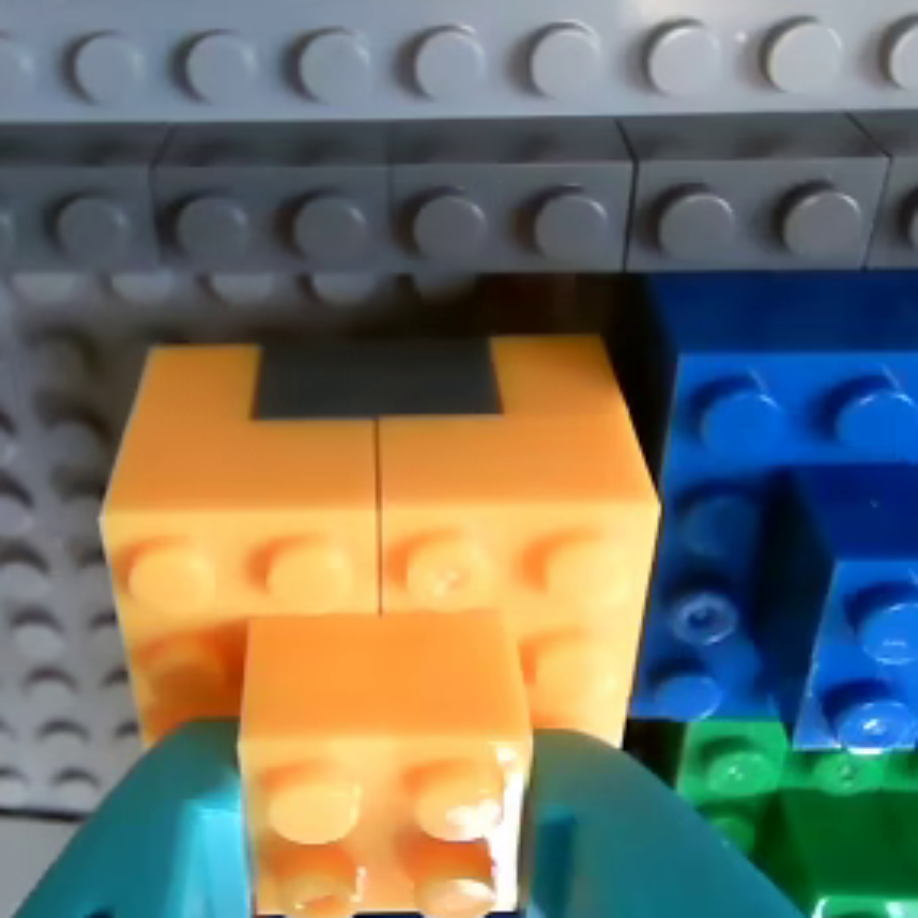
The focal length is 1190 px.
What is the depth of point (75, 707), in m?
0.123
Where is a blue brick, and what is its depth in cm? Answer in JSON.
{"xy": [871, 576], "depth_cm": 6.9}
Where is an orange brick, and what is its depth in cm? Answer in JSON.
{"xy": [386, 736], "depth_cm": 6.9}
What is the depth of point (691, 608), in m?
0.080
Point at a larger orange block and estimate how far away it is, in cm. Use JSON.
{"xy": [235, 515], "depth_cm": 7.2}
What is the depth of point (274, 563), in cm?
7.3
